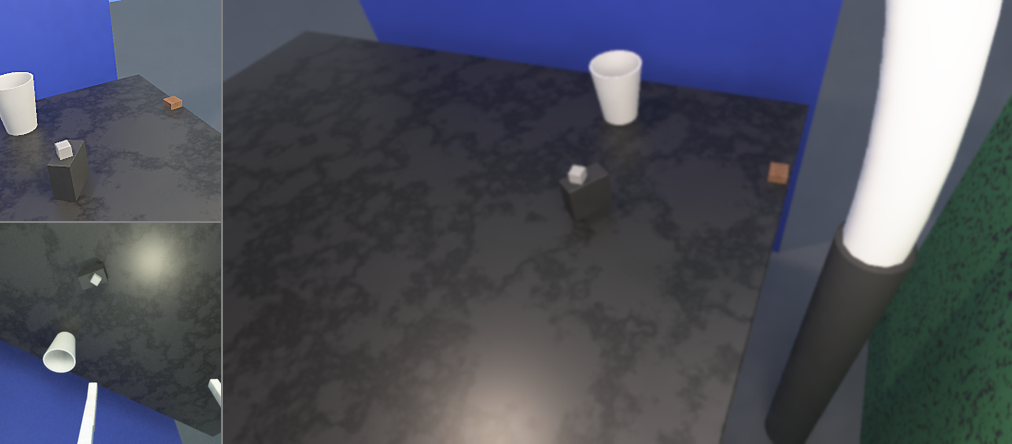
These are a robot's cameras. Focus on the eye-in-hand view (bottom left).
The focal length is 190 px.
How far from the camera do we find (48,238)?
412 millimetres

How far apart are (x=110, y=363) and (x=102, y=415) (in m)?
0.343

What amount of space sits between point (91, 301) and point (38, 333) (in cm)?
18.8

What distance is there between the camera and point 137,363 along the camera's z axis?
0.625 m

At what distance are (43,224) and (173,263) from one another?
11.97 inches

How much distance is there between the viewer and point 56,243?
1.371 ft

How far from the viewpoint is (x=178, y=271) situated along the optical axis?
460 mm

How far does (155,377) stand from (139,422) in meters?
0.406

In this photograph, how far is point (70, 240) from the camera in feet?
1.362

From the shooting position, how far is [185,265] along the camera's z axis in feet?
1.482

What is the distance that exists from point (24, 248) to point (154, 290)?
0.322 metres

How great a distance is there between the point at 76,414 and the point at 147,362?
1.218 feet

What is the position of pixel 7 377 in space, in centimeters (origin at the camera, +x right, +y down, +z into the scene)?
(-37.6, 16.1, 69.1)

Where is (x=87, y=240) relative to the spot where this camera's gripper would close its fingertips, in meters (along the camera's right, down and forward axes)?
(-0.084, -0.244, 0.275)

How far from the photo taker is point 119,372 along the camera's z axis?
0.644 m

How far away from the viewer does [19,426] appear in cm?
59.7

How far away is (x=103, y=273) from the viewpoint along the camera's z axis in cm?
40.1

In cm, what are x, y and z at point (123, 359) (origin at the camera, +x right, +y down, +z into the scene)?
(4.3, 8.6, 61.1)

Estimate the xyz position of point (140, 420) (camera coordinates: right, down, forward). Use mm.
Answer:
(159, 450, 964)
